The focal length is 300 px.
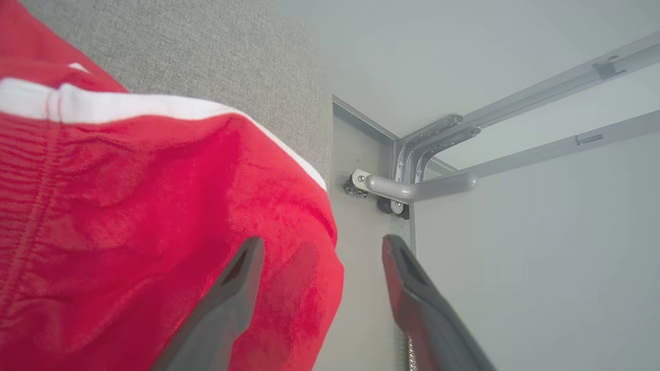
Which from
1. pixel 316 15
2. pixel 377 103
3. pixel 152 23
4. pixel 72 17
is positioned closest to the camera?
pixel 72 17

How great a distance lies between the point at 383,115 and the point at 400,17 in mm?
205

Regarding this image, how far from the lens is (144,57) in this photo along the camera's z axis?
0.18 m

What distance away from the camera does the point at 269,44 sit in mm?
247

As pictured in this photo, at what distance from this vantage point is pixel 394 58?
1.804 ft

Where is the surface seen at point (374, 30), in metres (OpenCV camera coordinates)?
(0.072, -0.253, 0.516)

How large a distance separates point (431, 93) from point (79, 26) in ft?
1.81

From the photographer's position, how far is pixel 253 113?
0.21 metres

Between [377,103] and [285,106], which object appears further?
[377,103]

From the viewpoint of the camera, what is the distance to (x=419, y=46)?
524 millimetres

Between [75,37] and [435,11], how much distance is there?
0.47 m

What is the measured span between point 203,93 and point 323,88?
0.12 metres

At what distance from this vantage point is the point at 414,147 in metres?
0.73

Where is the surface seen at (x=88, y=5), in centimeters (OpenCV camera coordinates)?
(-13.4, -10.1, 16.6)

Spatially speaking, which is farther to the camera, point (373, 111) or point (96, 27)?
point (373, 111)

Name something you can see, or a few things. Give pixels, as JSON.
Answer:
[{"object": "garment", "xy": [115, 219]}, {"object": "bracket", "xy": [444, 182]}]

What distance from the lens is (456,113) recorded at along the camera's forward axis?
0.62 metres

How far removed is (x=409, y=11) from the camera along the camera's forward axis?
0.48 m
